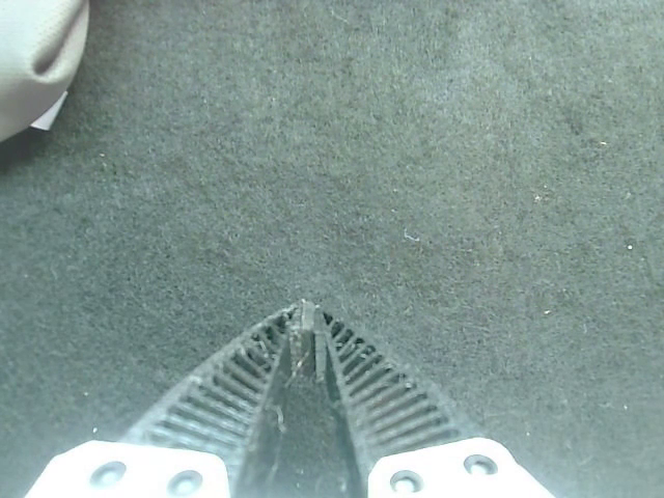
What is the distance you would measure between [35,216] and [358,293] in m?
0.10

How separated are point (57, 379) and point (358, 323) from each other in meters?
0.09

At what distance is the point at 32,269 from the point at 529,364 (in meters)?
0.15

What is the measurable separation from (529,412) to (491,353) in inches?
0.75

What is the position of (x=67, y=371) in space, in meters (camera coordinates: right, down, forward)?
(-0.080, 0.036, 0.136)

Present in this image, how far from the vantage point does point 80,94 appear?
147 millimetres

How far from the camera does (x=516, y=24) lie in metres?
0.15

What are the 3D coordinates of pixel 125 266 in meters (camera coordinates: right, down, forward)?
(-0.065, 0.005, 0.140)

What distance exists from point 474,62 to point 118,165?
114 millimetres

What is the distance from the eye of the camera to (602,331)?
5.28 inches

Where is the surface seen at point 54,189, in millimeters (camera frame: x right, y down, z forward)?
(-88, -18, 143)

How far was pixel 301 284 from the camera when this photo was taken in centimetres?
13.8

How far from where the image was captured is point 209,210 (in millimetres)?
141

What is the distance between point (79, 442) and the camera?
13.4 cm

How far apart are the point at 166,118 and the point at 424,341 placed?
0.340ft

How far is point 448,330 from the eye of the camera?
0.14 m

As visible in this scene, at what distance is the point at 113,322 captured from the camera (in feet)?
0.45

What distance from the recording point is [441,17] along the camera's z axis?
148 millimetres
